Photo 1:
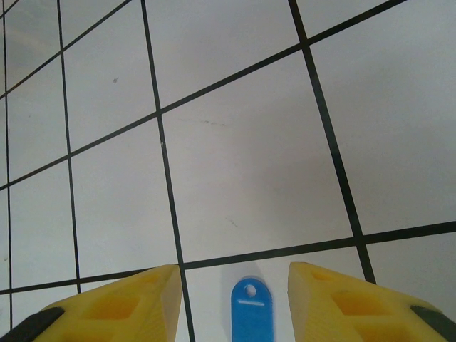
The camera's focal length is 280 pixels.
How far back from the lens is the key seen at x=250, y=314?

Maybe 14.1 centimeters.

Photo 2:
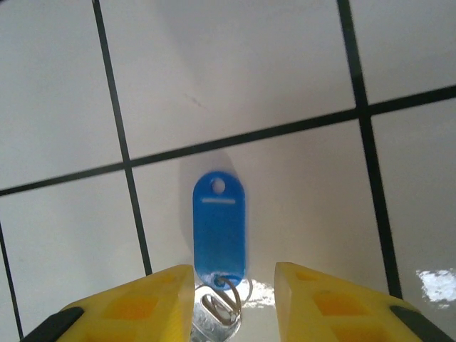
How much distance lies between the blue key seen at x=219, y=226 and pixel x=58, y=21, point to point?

That's roughly 12.6 centimeters.

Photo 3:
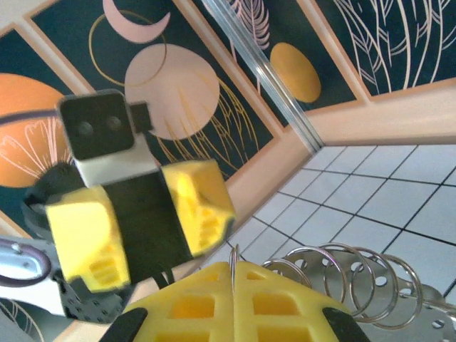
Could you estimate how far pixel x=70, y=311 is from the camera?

The camera is 27.5 centimeters from pixel x=70, y=311.

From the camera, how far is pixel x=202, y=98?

Depth: 78.4 centimeters.

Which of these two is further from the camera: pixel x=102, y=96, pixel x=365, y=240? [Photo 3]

Pixel x=365, y=240 is further away.

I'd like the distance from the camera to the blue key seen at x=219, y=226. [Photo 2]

That's 11.3 centimeters.

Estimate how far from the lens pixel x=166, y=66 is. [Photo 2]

Its depth is about 11.8 centimeters.

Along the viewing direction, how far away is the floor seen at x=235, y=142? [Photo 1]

Its depth is about 15.8 centimeters.

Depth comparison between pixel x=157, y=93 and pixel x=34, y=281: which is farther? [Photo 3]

I think pixel x=157, y=93.

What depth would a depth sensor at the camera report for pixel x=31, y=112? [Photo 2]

Around 14.7 centimeters.

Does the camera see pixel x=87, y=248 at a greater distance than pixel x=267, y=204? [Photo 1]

yes

